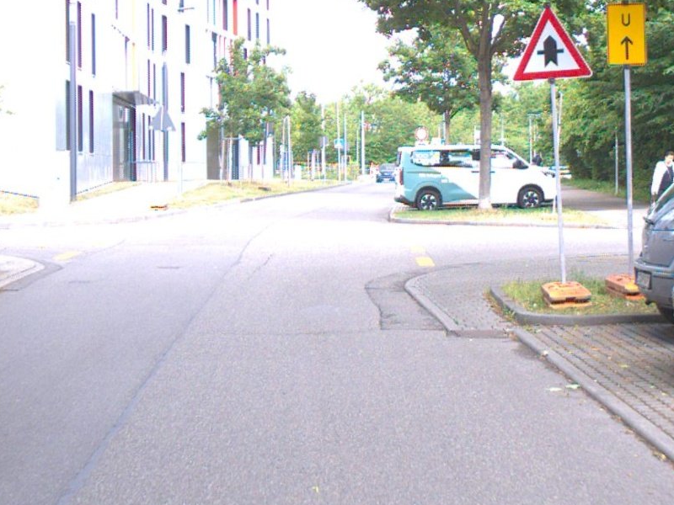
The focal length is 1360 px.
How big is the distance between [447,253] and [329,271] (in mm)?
3954

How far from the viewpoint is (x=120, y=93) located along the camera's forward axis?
59595 mm

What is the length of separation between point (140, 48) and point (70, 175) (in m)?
25.5

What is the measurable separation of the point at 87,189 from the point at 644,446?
42623mm

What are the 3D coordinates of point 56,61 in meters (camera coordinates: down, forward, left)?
(-5.77, 42.65, 8.87)

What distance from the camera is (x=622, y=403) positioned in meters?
8.75

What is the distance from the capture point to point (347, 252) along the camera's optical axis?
78.8ft

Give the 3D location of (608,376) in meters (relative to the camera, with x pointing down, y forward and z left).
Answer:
(0.86, 10.00, -1.98)

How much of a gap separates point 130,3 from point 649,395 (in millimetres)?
56584

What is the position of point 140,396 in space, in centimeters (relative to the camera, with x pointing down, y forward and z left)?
(90, 907, 130)

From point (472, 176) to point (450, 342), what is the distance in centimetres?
2964

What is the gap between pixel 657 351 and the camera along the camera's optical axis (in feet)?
36.1

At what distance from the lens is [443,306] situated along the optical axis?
1485cm

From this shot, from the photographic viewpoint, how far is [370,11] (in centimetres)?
3773

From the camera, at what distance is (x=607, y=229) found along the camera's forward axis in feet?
95.9

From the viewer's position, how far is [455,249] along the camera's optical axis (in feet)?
80.5

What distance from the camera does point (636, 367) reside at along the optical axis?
10.4 meters

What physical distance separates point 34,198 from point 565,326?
3224 centimetres
